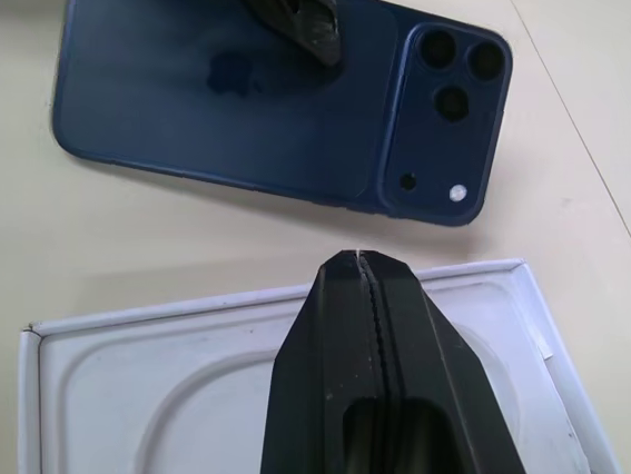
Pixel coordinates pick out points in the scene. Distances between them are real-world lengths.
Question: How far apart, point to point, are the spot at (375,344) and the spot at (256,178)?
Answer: 9.2 cm

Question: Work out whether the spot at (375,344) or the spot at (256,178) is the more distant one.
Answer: The spot at (256,178)

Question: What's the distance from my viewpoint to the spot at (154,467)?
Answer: 11.3 cm

